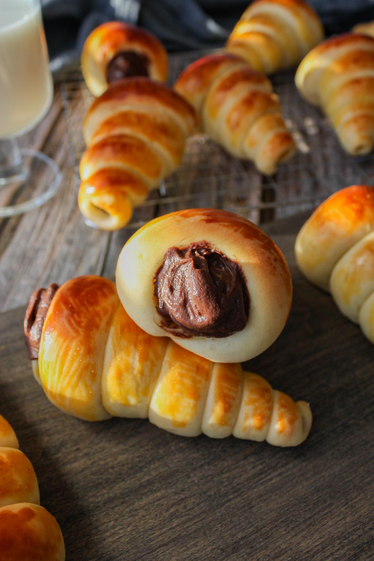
- Tell me: the swirled chocolate cream seen at (201, 292) or the pastry open end seen at (121, 56), which is nearer the camera?
- The swirled chocolate cream.
- What's the z-distance of the surface at (274, 299) from the camera? Roughly is fine. Write numbers in words.
- Three hundred fifty-one millimetres.
- The surface at (137, 473) or the surface at (354, 142), which one's closer?
- The surface at (137, 473).
- What is the depth value of the surface at (110, 464)? Roughly is fine. Write numbers in words.
- Three hundred sixty-nine millimetres.
